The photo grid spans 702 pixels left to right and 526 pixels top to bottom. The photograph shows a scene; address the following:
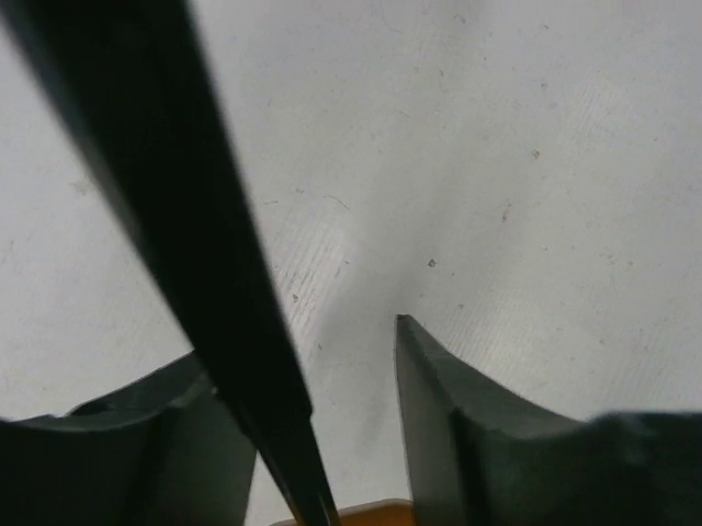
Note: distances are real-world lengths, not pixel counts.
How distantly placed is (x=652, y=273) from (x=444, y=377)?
0.263 meters

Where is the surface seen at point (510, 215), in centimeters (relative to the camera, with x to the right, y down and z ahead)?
(9.9, -2.9, 29.5)

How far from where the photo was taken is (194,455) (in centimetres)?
7.9

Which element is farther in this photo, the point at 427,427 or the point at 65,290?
the point at 65,290

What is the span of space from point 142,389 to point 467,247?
239 millimetres

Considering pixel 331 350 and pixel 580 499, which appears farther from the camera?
pixel 331 350

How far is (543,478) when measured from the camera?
0.142 ft

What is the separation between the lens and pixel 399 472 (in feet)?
0.948

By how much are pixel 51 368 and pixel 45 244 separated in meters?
0.078

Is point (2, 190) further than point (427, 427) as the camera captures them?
Yes

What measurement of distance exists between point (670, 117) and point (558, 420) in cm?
30.3

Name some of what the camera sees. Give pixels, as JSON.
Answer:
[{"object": "shaft", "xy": [205, 264]}, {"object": "tan handle", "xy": [374, 513]}]

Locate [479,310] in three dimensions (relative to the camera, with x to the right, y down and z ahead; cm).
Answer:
(7.9, 2.9, 29.3)

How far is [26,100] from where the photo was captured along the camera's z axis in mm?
303

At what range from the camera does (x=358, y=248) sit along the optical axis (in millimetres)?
295

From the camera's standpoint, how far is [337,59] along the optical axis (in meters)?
0.301

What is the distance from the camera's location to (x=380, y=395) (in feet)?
0.955

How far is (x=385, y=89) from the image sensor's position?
0.982 ft
